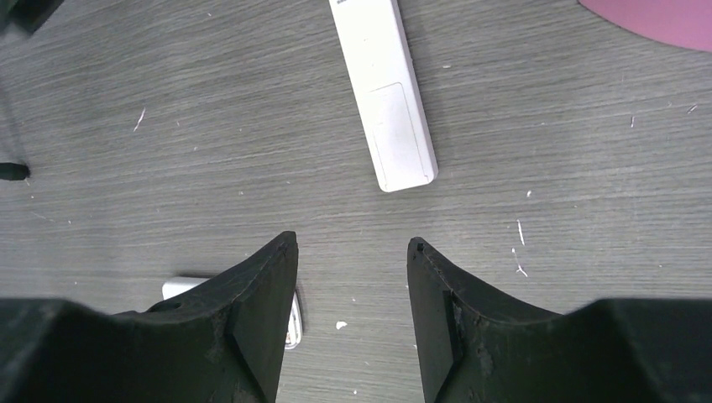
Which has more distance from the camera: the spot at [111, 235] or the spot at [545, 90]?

the spot at [111, 235]

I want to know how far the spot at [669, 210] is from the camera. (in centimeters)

19.8cm

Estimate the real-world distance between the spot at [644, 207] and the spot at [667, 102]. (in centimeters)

5.7cm

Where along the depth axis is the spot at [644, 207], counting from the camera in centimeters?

20.2cm

